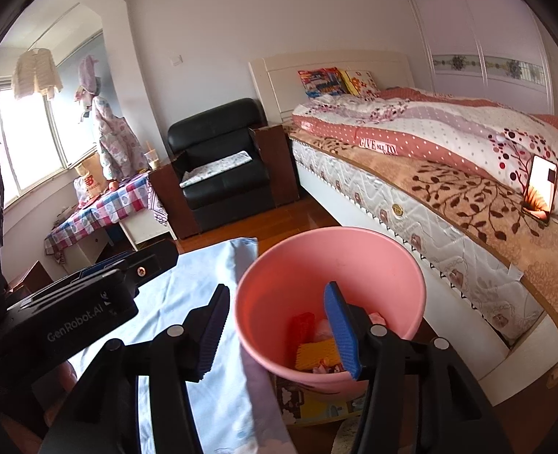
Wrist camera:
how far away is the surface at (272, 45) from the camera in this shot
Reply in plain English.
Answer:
It's about 1.56 m away.
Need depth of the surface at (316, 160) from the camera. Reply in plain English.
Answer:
1.08 m or so.
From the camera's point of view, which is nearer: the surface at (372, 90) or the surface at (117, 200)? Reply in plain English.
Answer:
Going with the surface at (117, 200).
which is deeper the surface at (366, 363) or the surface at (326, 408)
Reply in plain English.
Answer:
I think the surface at (326, 408).
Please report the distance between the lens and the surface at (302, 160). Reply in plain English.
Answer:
I'd estimate 1.28 m.
